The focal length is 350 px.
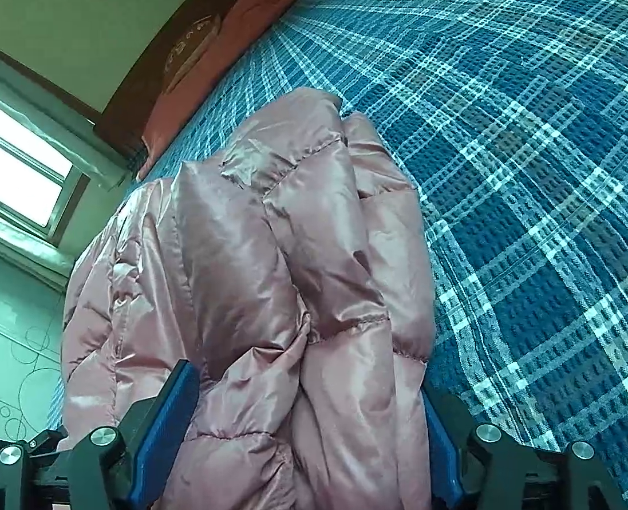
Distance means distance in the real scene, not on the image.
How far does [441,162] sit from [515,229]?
0.054 metres

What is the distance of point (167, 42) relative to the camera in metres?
1.402

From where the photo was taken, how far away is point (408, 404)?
83 millimetres

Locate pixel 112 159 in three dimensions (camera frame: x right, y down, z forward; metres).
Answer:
(-1.081, -0.533, 1.634)

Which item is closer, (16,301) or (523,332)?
(523,332)

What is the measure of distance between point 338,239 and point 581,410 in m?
0.087

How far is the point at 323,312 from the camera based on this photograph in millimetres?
102

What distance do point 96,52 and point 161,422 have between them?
2.078 metres

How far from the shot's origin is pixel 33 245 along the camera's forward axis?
1907 millimetres

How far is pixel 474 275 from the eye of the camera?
0.111 meters

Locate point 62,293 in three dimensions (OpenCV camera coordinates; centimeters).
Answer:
(-196.6, 27.7, 222.7)

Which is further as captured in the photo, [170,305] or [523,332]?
[170,305]

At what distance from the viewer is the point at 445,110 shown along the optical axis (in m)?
0.162

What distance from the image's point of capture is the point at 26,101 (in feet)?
4.181

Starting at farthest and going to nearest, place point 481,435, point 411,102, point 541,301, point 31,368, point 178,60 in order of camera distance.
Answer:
point 31,368, point 178,60, point 411,102, point 541,301, point 481,435

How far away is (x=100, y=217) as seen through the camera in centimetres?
199.5

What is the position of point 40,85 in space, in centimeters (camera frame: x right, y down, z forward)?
(-151.3, -99.7, 135.4)

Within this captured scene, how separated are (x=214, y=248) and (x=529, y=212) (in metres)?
0.109

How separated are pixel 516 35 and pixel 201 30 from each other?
1.377 meters

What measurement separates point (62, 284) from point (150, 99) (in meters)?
1.524

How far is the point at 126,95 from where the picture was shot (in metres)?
1.534

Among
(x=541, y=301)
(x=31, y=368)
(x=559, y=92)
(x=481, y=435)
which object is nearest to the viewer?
(x=481, y=435)

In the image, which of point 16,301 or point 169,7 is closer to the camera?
point 169,7
